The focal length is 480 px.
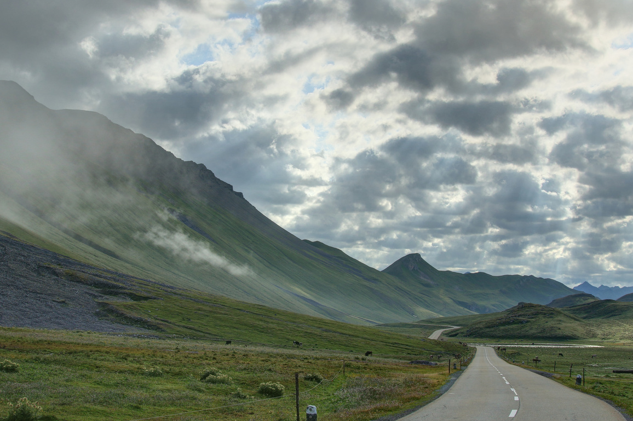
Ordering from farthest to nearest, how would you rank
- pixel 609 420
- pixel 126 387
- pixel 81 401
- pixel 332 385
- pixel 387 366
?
1. pixel 387 366
2. pixel 332 385
3. pixel 126 387
4. pixel 81 401
5. pixel 609 420

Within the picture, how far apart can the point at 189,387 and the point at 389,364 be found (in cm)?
4531

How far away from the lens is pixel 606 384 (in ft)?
146

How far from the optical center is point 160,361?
155 feet

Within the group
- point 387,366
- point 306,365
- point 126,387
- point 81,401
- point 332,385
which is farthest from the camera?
point 387,366

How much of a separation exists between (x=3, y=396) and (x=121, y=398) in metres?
5.86

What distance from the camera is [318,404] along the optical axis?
29.7 meters

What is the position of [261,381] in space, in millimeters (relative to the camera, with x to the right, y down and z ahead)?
(-4567, 14133, 39054)

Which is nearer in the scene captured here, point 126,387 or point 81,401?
point 81,401

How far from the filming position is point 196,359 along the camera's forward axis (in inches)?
2083

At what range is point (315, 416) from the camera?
18.3 m

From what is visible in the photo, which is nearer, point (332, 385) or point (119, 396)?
point (119, 396)

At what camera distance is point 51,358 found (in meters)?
38.8

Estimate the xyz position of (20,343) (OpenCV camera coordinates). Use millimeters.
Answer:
(-32735, 14829, 51826)

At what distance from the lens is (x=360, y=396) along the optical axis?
3098 centimetres

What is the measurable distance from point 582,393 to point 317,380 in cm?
2054

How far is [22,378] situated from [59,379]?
217 centimetres

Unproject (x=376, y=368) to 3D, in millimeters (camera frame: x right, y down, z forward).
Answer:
(7492, 20139, 60424)

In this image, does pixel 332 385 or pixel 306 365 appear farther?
pixel 306 365

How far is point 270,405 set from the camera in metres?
30.0

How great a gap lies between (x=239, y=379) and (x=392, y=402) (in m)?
16.8

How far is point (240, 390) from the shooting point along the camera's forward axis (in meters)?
32.6

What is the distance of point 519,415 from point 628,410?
7229 mm
